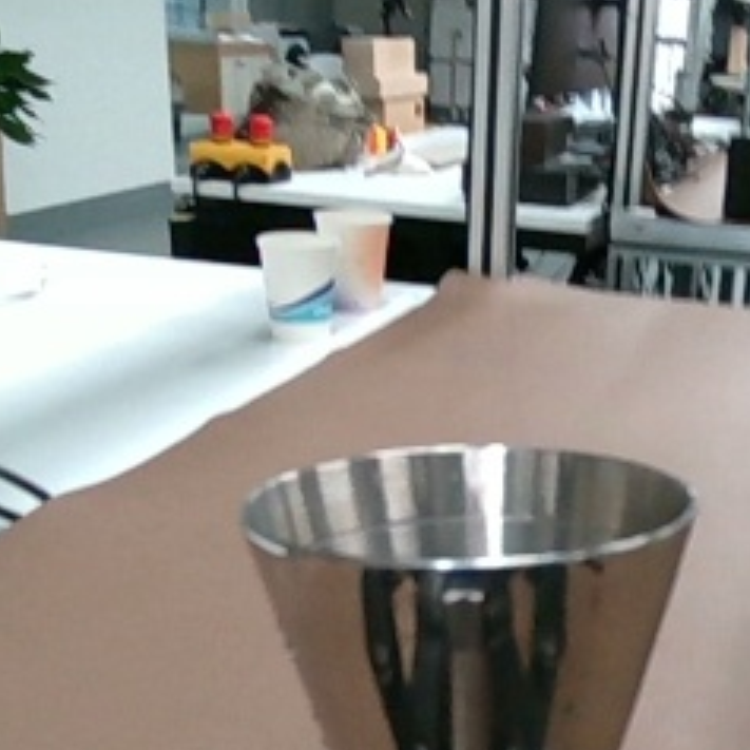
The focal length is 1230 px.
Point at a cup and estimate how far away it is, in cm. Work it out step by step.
Position in the image: (359, 232)
Edges: (352, 210), (352, 308)
Apparent size = 308 - 210 = 98 px
Physical size ≈ 9.0 cm
Distance from the camera = focal length × physical size / apparent size = 1230 × 9.0 / 98 = 113.0 cm
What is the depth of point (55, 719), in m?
0.47
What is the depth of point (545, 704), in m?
0.11
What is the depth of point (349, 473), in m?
0.14
